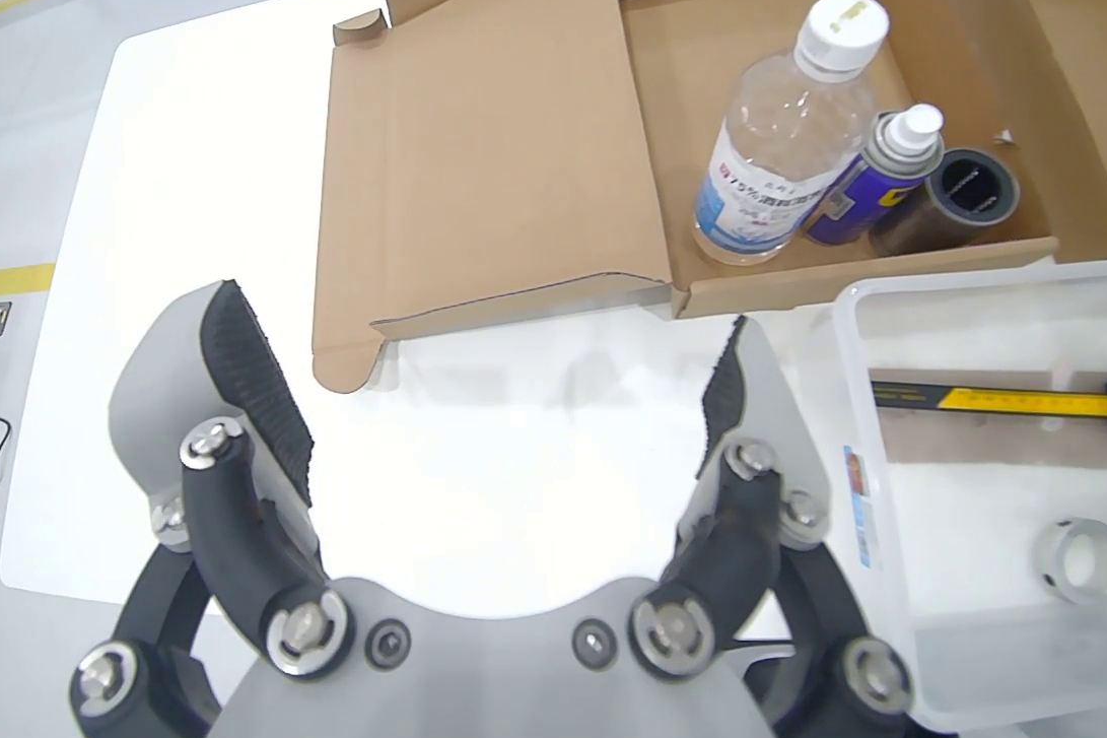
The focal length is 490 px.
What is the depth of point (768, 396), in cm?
9.9
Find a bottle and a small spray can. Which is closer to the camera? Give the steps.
Bottle: at (802, 109), depth ≈ 21.1 cm
Small spray can: at (905, 146), depth ≈ 24.2 cm
Compare the depths: 21.1 < 24.2
Answer: bottle
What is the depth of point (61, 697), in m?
1.10
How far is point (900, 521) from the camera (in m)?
0.28
